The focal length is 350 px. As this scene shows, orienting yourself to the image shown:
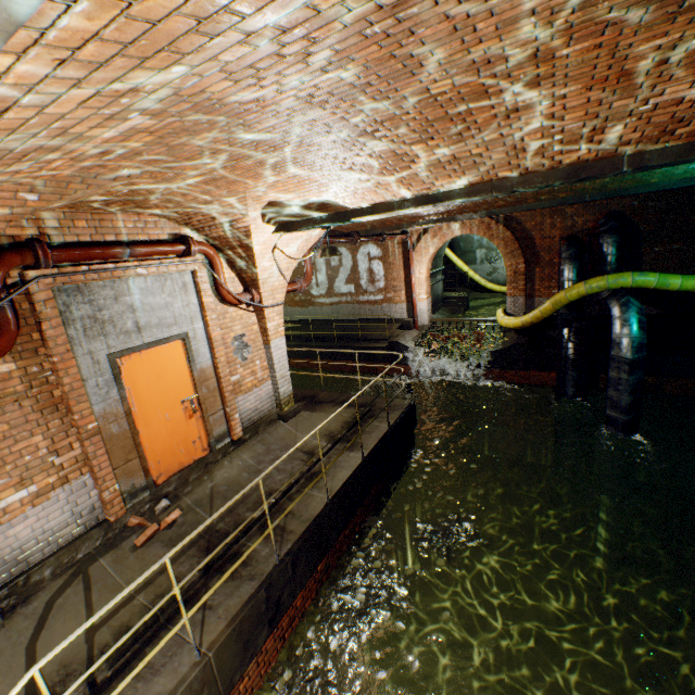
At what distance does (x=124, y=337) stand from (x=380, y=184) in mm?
4059

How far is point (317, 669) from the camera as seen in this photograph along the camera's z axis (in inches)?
215

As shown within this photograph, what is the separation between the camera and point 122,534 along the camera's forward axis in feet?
15.8

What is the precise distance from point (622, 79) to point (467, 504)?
12.4 meters

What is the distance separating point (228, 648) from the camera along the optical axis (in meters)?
3.82

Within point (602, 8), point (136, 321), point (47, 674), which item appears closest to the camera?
point (602, 8)

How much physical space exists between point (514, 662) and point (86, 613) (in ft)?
27.8

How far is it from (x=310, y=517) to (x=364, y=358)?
386 inches

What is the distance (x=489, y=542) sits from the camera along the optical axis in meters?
10.4

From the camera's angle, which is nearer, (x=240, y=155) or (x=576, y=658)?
(x=240, y=155)

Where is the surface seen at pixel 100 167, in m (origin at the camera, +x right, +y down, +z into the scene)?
(-1.99, -1.45, 2.80)

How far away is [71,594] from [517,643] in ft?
29.4

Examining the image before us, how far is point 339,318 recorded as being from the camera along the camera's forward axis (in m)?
17.6

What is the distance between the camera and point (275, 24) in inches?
48.3

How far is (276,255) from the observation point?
662cm

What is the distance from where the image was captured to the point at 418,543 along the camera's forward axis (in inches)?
381

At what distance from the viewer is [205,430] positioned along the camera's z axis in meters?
6.14

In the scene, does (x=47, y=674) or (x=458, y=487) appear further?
(x=458, y=487)

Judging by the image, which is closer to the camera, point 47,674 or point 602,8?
point 602,8

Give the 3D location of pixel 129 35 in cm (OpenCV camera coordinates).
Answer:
(-66, -95, 106)

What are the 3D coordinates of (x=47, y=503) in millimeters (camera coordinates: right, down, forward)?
(-3682, 1911, 4262)

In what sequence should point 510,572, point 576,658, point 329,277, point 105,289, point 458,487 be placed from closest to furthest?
point 105,289 → point 576,658 → point 510,572 → point 458,487 → point 329,277

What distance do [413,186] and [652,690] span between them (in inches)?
422
